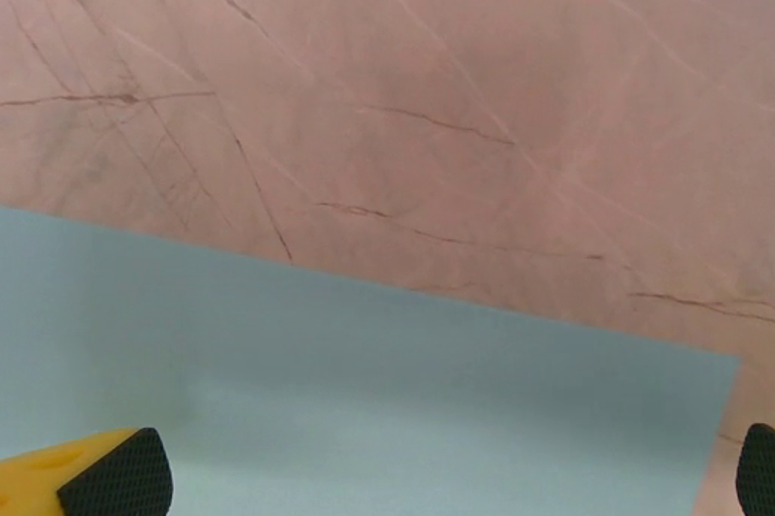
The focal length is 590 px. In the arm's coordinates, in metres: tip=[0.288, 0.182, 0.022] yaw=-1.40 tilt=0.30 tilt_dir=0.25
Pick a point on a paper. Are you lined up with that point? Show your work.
Paper: pixel (371, 438)
Where the gripper would land: (453, 426)
Offset right in the image ≈ -0.015 m
Offset up in the image ≈ -0.003 m
Image right, in the arm's axes = (cos(yaw), sin(yaw)) = (cos(-1.40), sin(-1.40)) = (0.170, -0.985)
Image up, in the arm's axes = (-sin(yaw), cos(yaw)) = (0.985, 0.170)
Move = offset right × image right + offset up × image up = -0.015 × (0.170, -0.985) + (-0.003) × (0.985, 0.170) = (-0.006, 0.014) m
Target = tip + move = (0.288, 0.182) + (-0.006, 0.014) = (0.282, 0.196) m
Length of the move = √((-0.006)² + 0.014²) = 0.015 m
Lined up (within 0.02 m)? 0.015 < 0.02, so yes
